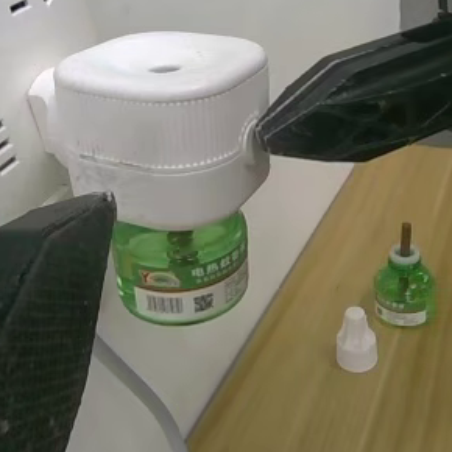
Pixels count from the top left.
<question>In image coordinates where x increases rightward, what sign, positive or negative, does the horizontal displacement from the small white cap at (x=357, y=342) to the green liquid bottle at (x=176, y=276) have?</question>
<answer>negative</answer>
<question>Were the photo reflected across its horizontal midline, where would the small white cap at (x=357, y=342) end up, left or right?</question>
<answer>right</answer>
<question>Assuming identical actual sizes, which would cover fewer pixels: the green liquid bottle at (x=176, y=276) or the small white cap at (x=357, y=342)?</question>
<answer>the small white cap</answer>
